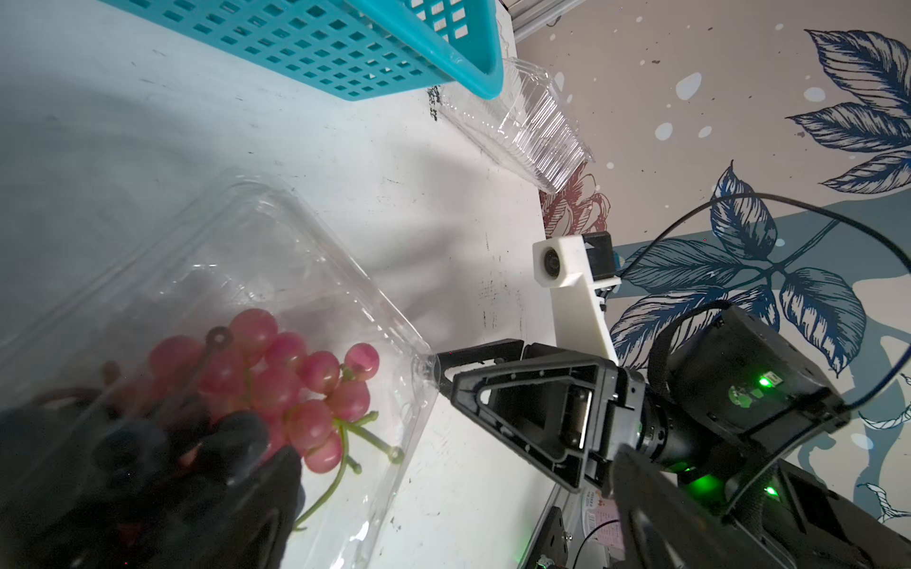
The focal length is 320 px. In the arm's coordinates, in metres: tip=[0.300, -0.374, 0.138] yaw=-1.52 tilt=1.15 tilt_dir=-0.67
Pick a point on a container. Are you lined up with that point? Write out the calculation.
Container: pixel (245, 252)
Where the gripper would land if lowered straight down: (254, 426)
Offset right in the picture ~ -0.019 m
Offset up in the picture ~ 0.081 m
Picture right, in the arm's axes = (cos(yaw), sin(yaw)) = (cos(-1.52), sin(-1.52)) = (0.051, -0.999)
Picture up, in the arm's axes = (-sin(yaw), cos(yaw)) = (0.999, 0.051)
Move = offset right * picture right + offset up * picture up = -0.019 * (0.051, -0.999) + 0.081 * (0.999, 0.051) = (0.080, 0.023) m
New position = tip + move = (0.300, -0.374) + (0.080, 0.023) = (0.380, -0.351) m
Distance to move = sqrt(0.080**2 + 0.023**2) = 0.083 m
Lined up (within 0.02 m)? 0.083 >= 0.02, so no
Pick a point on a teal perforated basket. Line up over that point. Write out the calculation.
Teal perforated basket: pixel (358, 48)
Where the gripper would land if lowered straight down: (254, 426)
Offset right in the picture ~ -0.012 m, after correcting for the viewing angle (in raw pixels, the point is right of the landing spot)
Offset up in the picture ~ 0.169 m
Picture right, in the arm's axes = (cos(yaw), sin(yaw)) = (cos(-1.52), sin(-1.52)) = (0.051, -0.999)
Picture up, in the arm's axes = (-sin(yaw), cos(yaw)) = (0.999, 0.051)
Move = offset right * picture right + offset up * picture up = -0.012 * (0.051, -0.999) + 0.169 * (0.999, 0.051) = (0.168, 0.021) m
New position = tip + move = (0.300, -0.374) + (0.168, 0.021) = (0.468, -0.353) m
Distance to move = sqrt(0.168**2 + 0.021**2) = 0.169 m
Lined up already (within 0.02 m)? 0.169 >= 0.02, so no
